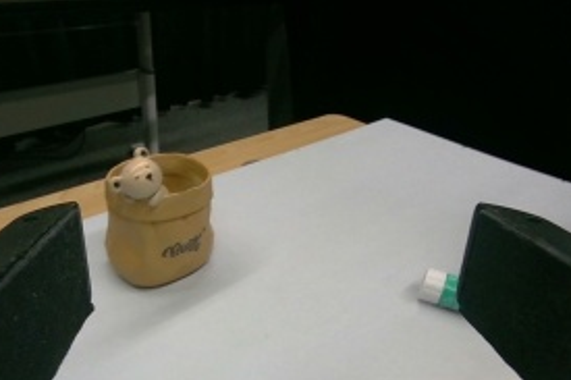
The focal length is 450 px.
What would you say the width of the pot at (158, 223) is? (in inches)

I'd put it at 2.8 inches.

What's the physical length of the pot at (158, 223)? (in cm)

10.5 centimeters.

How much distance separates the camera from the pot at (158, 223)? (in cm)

Around 31.6 centimeters.

